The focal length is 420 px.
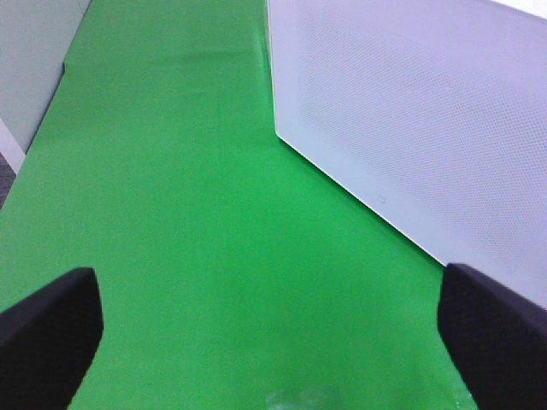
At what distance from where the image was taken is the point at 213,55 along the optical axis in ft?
2.540

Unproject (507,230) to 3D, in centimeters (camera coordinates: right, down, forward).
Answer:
(17.9, 3.3, 32.4)

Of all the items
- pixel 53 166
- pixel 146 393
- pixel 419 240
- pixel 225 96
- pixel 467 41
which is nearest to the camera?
pixel 467 41

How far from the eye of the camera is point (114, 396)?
0.351 metres

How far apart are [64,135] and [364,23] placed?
475 mm

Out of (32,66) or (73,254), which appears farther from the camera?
(32,66)

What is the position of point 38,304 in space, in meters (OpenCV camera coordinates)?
(-0.052, 0.026, 0.094)

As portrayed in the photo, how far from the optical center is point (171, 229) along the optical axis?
0.476m

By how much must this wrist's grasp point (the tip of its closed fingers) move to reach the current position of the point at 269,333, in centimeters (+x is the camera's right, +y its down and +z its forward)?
(-0.2, 10.0, 25.8)

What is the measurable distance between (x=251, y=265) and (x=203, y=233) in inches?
2.80

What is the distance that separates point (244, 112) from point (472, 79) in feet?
1.284

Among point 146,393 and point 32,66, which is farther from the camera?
point 32,66

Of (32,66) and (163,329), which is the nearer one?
(163,329)

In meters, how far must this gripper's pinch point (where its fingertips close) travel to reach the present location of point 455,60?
0.244

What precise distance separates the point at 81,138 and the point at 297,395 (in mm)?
469

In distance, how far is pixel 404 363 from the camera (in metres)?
0.353

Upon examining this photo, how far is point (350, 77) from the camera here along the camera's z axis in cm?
39.3

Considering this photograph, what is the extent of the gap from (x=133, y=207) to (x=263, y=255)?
0.175 meters

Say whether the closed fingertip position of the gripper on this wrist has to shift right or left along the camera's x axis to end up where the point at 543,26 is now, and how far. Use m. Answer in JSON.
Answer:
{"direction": "right", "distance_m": 0.150}

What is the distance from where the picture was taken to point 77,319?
10.6cm

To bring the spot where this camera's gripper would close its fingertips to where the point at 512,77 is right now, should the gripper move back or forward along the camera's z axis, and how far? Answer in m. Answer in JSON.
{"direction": "forward", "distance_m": 0.143}

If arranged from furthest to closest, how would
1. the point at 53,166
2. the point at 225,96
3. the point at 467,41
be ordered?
the point at 225,96 > the point at 53,166 > the point at 467,41

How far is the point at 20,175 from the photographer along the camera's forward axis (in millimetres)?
565

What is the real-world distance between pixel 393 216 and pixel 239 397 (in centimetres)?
22.7

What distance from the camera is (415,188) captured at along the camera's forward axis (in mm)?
390

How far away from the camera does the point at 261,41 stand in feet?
2.620

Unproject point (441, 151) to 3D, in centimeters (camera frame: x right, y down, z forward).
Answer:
(13.7, -2.8, 34.2)
